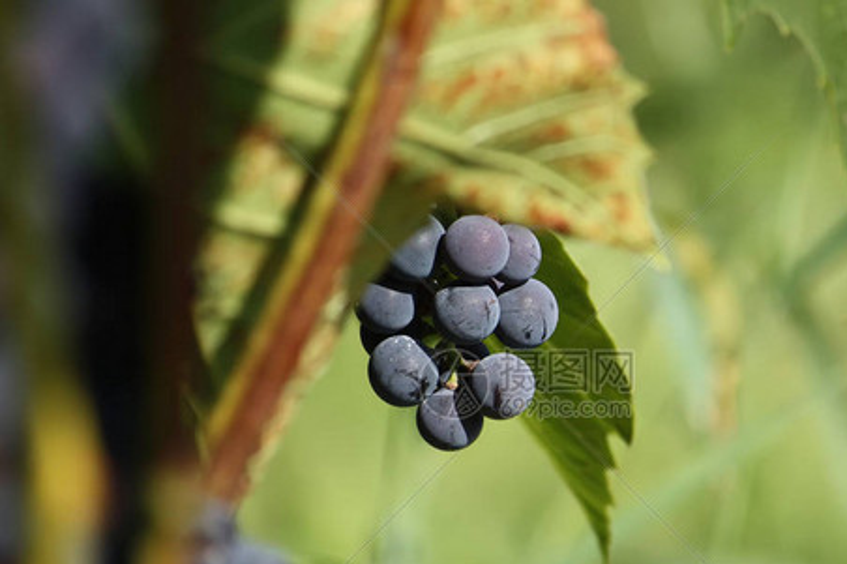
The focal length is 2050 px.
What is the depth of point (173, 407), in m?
0.268
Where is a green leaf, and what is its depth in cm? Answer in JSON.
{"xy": [578, 390], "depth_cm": 42.7}
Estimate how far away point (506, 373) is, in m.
0.409
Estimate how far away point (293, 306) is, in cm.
29.4
